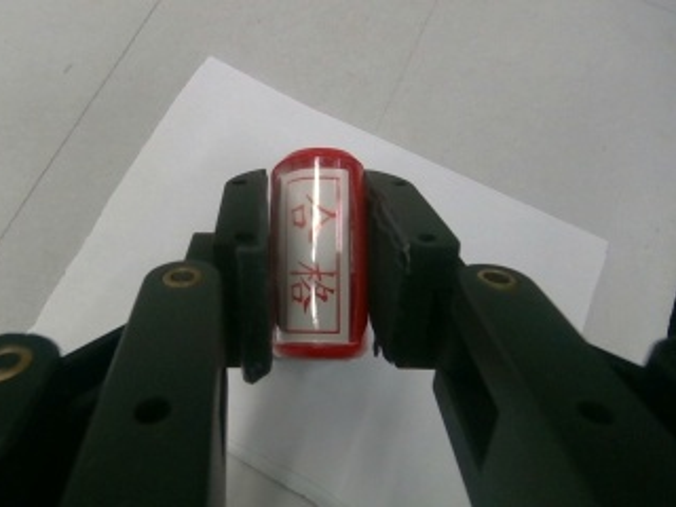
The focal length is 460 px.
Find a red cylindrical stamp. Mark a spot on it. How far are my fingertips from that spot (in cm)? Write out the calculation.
Where the fingertips would meet: pixel (303, 233), depth ≈ 10.8 cm
Red cylindrical stamp: pixel (317, 237), depth ≈ 10.2 cm
Forward = object depth - fingertip depth = 10.2 - 10.8 = -0.6 cm
Right of the fingertips ≈ 0.3 cm
Down from the fingertips ≈ 0.1 cm
Distance = √(forward² + right² + down²) = √((-0.6)² + 0.3² + 0.1²) = 0.7 cm
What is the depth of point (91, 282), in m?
0.139
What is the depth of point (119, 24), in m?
0.163
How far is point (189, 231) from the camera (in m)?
0.144
